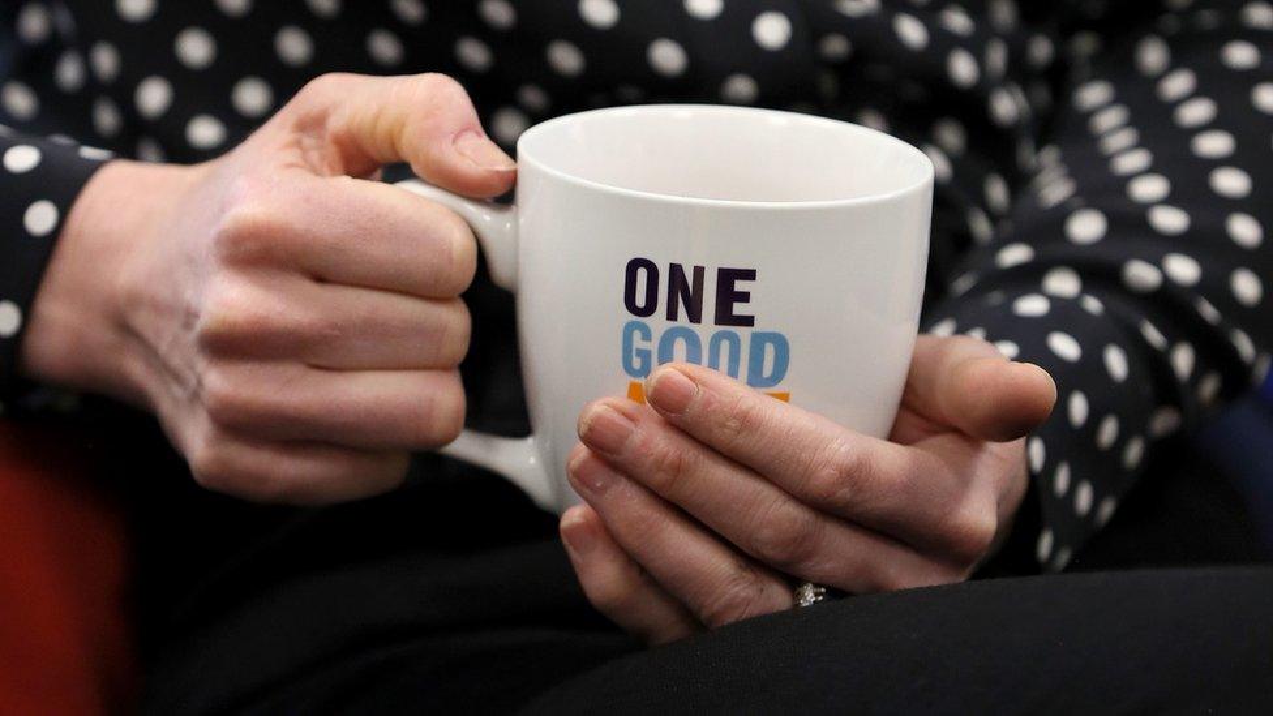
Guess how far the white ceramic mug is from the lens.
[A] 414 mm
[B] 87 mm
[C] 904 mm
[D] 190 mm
[A] 414 mm
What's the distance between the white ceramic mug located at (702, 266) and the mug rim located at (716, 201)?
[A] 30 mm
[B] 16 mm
[B] 16 mm
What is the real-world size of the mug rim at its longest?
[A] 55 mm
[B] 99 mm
[B] 99 mm
